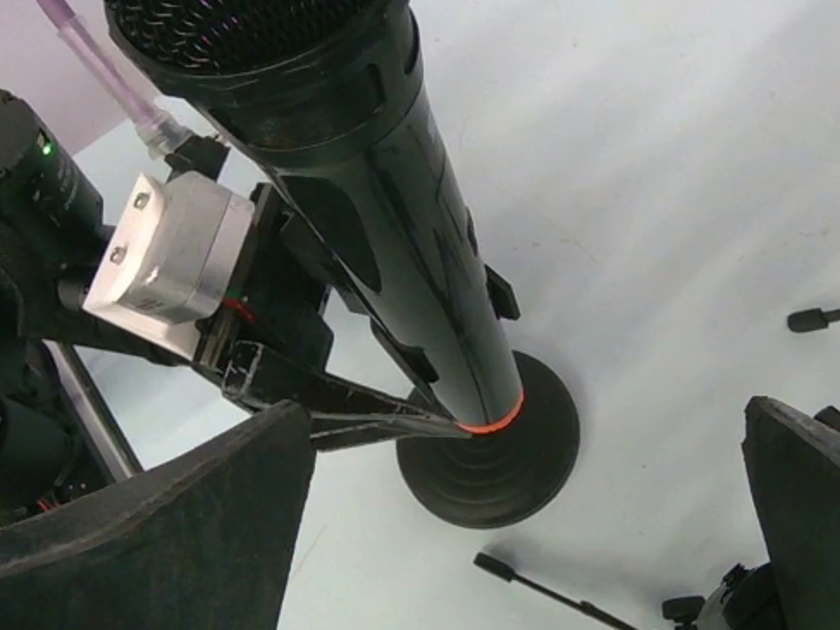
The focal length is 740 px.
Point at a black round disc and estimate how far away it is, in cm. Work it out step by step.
Position in the image: (489, 477)
Opposite edges: (427, 507), (571, 397)
Apparent size = sqrt((571 - 427)^2 + (507 - 397)^2) = 181 px
True size: about 10.6 cm
Distance from the camera = focal length * true size / apparent size = 740 * 10.6 / 181 = 43.3 cm
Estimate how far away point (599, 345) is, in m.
0.465
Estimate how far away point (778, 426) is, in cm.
13.0
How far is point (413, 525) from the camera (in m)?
0.434
